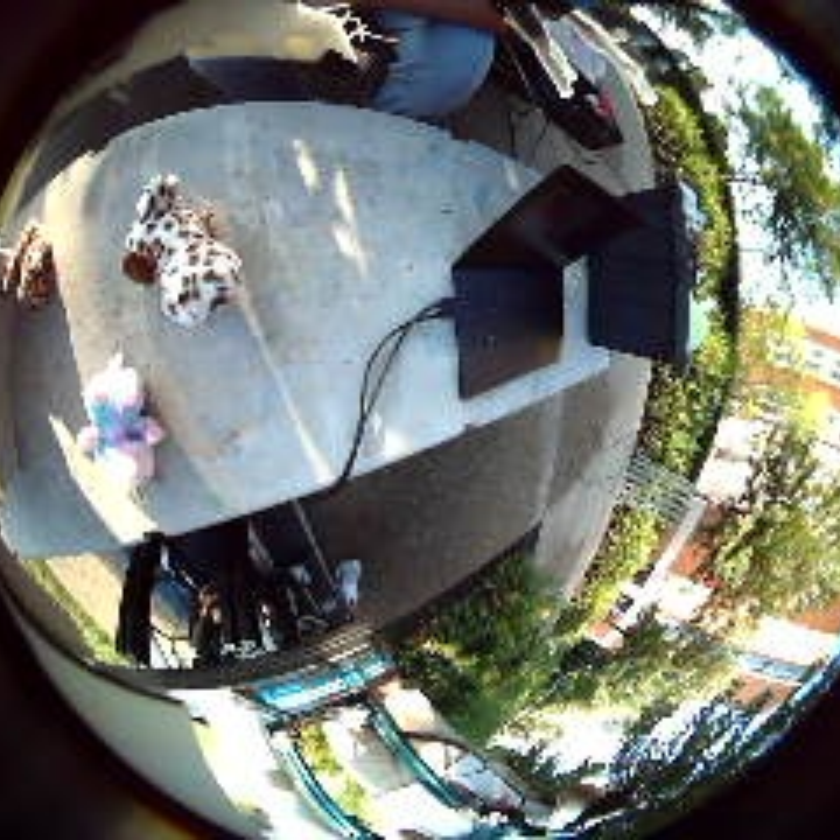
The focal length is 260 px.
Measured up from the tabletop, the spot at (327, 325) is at 0 in.
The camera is 15 in above the tabletop.
